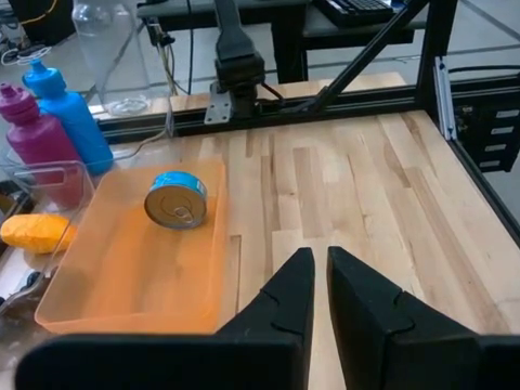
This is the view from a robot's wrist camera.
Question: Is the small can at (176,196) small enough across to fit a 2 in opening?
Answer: No

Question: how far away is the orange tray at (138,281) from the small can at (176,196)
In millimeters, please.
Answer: Approximately 122 mm

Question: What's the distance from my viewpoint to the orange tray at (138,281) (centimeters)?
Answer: Approximately 46.1 cm

